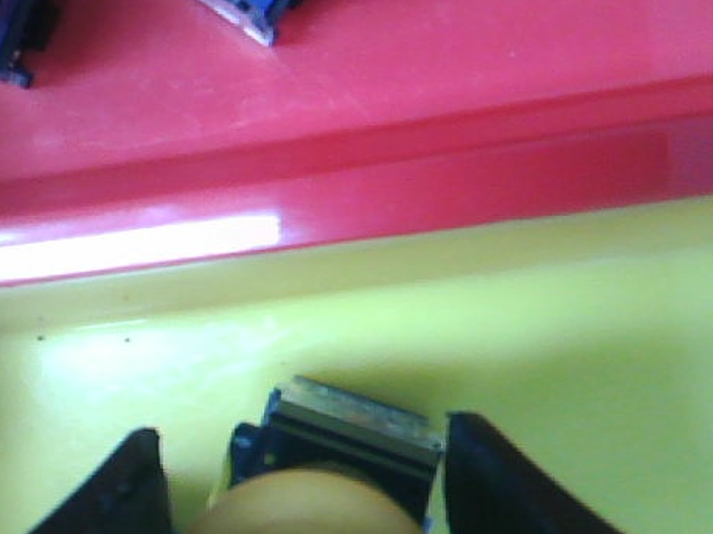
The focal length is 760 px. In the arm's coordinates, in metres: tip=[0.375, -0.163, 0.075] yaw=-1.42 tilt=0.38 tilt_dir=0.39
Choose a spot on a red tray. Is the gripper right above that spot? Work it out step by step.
Red tray: pixel (474, 72)
Where the gripper would land: (317, 482)
Error right in the picture ≈ 0.031 m
Error up in the picture ≈ 0.074 m
Picture right, in the arm's axes = (cos(yaw), sin(yaw)) = (cos(-1.42), sin(-1.42)) = (0.150, -0.989)
Picture up, in the arm's axes = (-sin(yaw), cos(yaw)) = (0.989, 0.150)
Move = error right * picture right + error up * picture up = 0.031 * (0.150, -0.989) + 0.074 * (0.989, 0.150) = (0.078, -0.020) m
New position = tip + move = (0.375, -0.163) + (0.078, -0.020) = (0.453, -0.183) m
Length of the move = sqrt(0.078^2 + (-0.020)^2) = 0.081 m
Lined up (within 0.02 m)? 0.081 >= 0.02, so no
